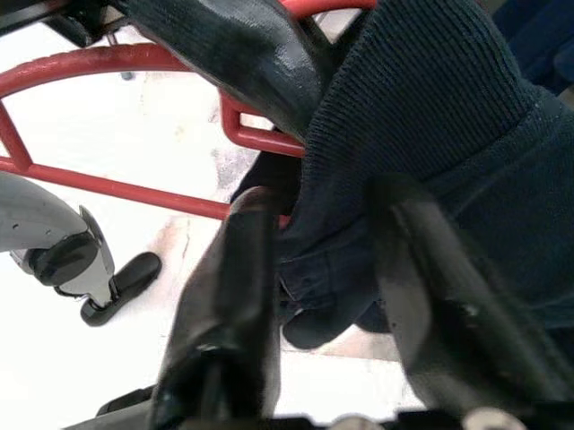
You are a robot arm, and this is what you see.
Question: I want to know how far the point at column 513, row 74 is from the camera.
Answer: ~7.8 centimetres

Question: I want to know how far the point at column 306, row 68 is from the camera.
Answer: ~7.7 centimetres

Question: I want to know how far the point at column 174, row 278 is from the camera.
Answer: ~77.0 centimetres

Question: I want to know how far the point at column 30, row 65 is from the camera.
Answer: ~11.8 centimetres

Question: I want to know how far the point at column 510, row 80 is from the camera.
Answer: ~7.8 centimetres

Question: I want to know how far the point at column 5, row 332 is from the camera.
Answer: ~70.8 centimetres

